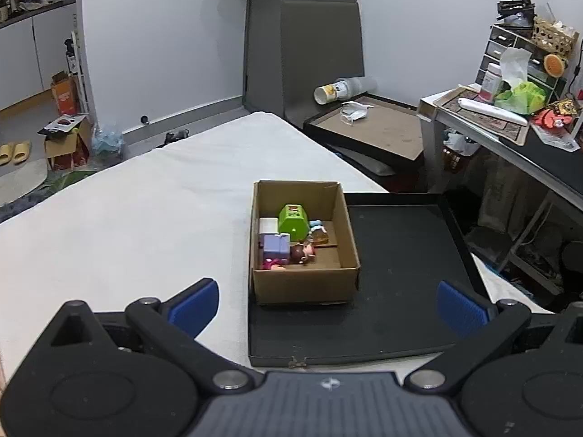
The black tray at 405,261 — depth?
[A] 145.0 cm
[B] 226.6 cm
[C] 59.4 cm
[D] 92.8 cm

C

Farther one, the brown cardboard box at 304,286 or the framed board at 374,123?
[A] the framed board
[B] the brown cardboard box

A

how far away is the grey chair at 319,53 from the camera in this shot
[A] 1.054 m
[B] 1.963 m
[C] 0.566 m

A

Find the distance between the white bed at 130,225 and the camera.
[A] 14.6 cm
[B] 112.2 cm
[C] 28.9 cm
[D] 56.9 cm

D

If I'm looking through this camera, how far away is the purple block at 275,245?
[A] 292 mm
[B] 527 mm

B

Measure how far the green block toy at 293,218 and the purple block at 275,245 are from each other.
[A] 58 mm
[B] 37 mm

A

